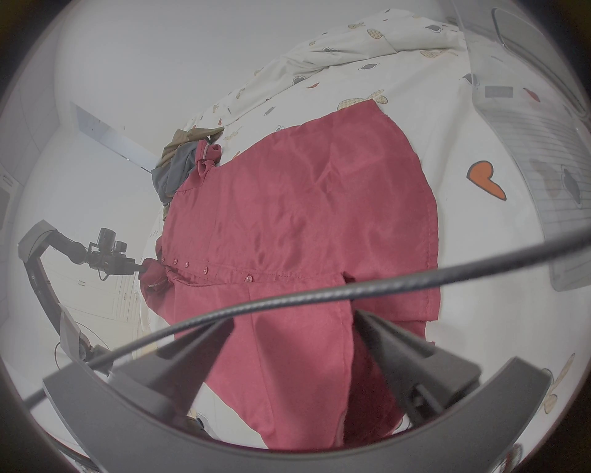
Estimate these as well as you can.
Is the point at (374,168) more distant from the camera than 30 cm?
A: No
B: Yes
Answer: A
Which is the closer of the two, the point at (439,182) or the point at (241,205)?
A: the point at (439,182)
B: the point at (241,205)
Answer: A
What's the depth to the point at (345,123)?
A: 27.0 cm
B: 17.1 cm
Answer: B
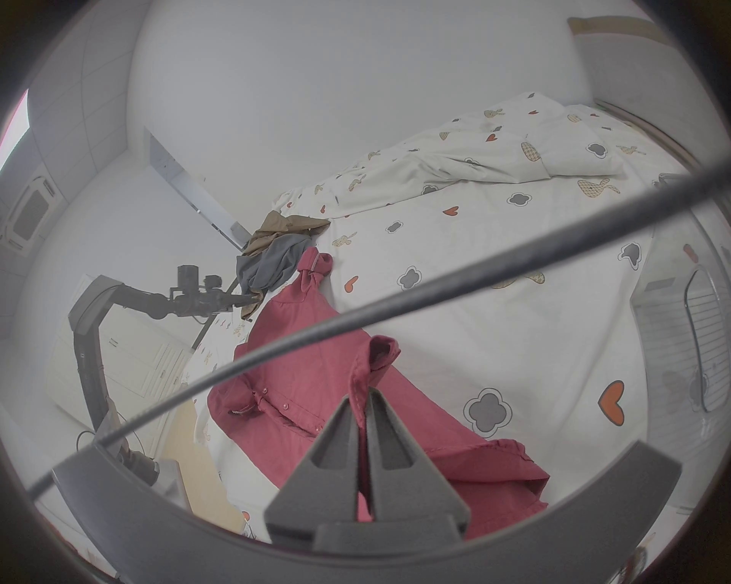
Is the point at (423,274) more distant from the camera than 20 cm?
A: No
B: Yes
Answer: B
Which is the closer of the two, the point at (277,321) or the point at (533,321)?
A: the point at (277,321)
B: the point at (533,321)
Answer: B
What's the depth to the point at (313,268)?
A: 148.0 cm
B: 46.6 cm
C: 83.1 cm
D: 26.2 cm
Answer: B
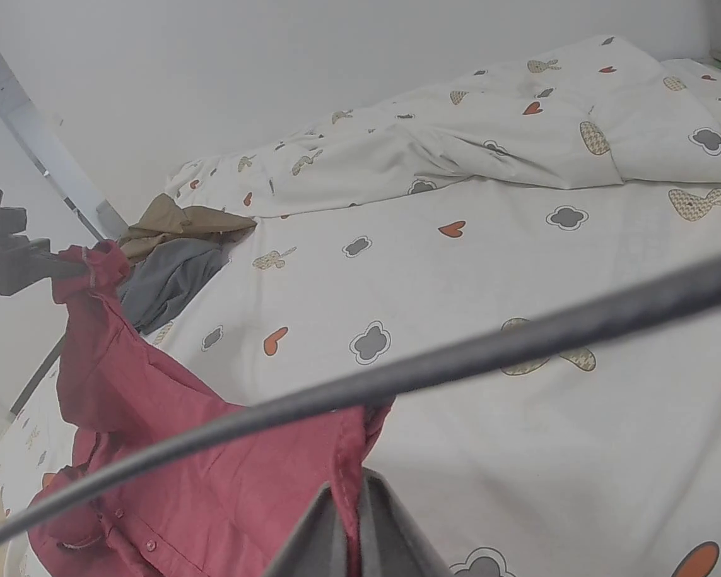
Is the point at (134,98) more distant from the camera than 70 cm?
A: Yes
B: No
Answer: A
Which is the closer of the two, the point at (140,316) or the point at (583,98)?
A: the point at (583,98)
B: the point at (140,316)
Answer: A
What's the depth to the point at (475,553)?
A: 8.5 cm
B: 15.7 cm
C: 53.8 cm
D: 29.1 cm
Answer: B
